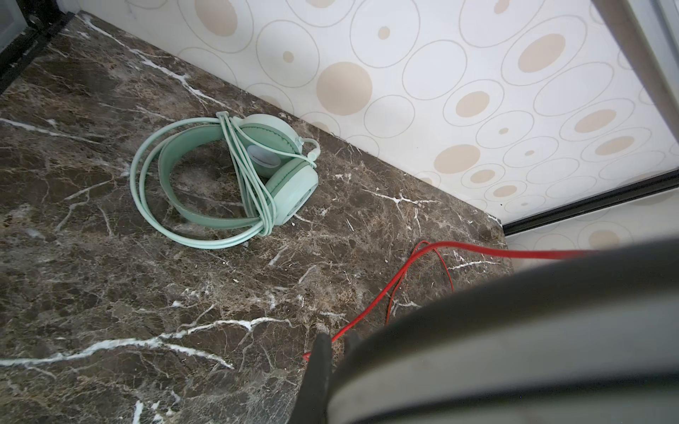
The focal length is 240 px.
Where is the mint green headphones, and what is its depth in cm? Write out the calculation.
Pixel: (265, 145)
Endpoints: (220, 248), (227, 113)
Apparent size = √((227 - 220)² + (248 - 113)²) = 135 px
Actual size ≈ 17.3 cm
Depth = focal length · actual size / apparent size = 240 · 17.3 / 135 = 30.8 cm
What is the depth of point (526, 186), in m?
0.66
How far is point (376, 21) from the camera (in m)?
0.35
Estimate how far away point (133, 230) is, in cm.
28.7
